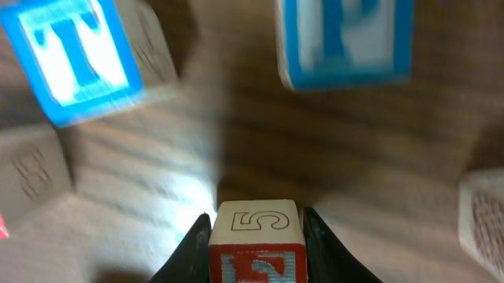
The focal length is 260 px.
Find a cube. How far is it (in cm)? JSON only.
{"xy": [256, 244], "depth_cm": 7.4}
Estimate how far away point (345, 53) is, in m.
0.062
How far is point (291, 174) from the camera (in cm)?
10.1
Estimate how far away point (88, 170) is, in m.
0.106
